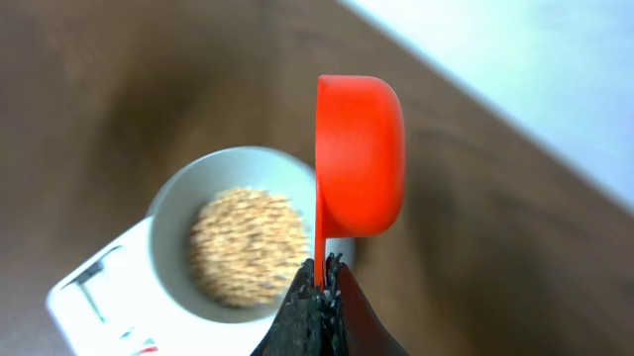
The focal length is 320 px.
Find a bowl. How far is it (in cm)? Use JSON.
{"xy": [256, 167], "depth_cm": 24.7}
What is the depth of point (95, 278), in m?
0.248
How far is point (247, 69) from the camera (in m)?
0.386
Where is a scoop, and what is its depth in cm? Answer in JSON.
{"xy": [360, 132], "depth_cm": 9.7}
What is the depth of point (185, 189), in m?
0.231
